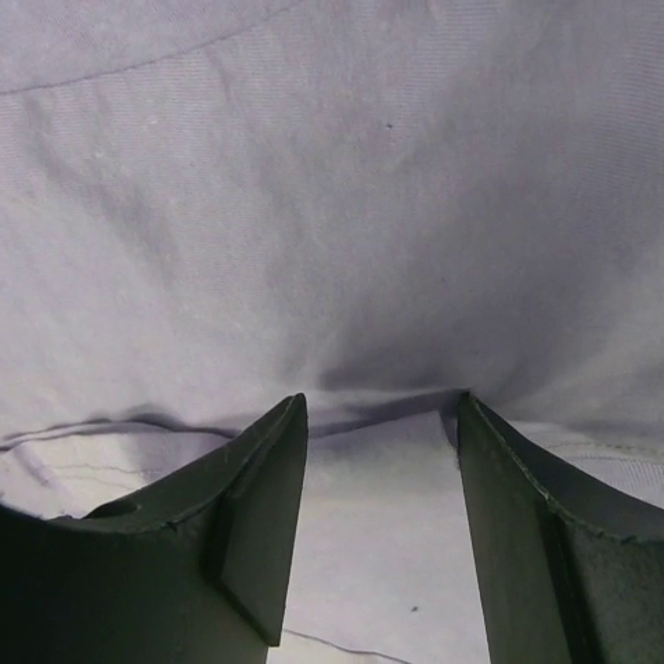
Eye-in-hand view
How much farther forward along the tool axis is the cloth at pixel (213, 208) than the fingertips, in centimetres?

3.0 cm forward.

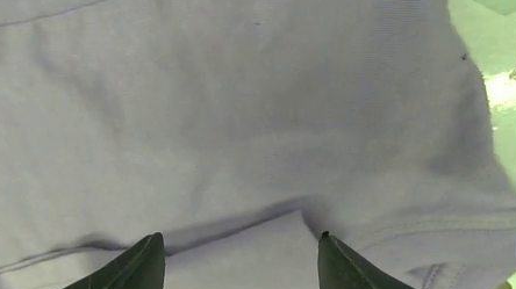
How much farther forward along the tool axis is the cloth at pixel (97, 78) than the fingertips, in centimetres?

7.0 cm forward.

